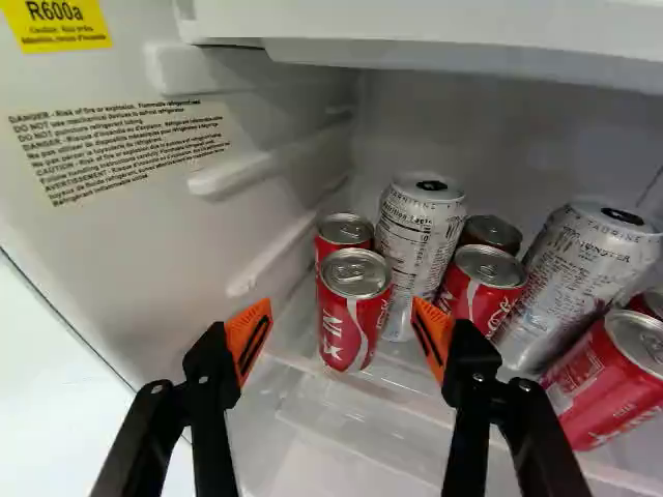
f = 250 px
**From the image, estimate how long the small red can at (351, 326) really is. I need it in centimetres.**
I'd say 10.5 cm.

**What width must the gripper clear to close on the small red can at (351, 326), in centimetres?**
Somewhere near 5.0 cm.

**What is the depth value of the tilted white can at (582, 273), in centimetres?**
Depth: 16.1 cm.

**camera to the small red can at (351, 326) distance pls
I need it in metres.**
It's about 0.179 m away.

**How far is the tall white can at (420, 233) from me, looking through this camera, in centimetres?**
17.6 cm, roughly.

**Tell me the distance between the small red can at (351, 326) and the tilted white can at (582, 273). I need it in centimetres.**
They're about 15.8 cm apart.

